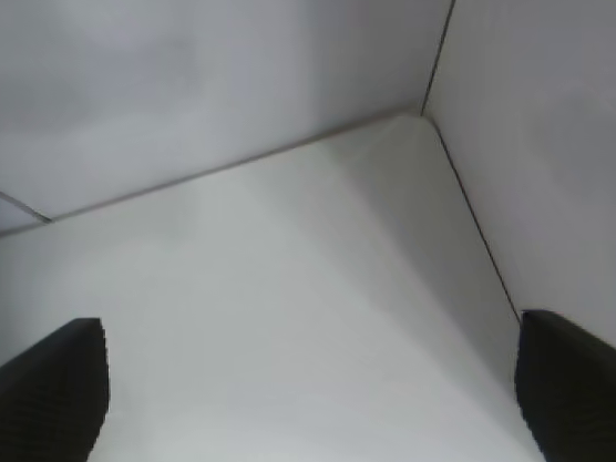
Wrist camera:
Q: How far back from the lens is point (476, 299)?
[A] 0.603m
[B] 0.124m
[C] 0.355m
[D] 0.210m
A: [A]
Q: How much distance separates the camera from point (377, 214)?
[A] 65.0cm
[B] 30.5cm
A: [A]
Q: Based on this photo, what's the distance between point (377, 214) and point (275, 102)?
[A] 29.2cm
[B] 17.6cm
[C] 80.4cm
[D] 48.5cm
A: [B]
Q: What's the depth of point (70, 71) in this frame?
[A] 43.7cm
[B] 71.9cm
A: [A]
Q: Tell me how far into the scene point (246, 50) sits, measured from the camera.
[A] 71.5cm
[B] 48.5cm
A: [B]
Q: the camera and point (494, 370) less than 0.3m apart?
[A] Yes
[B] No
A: [B]
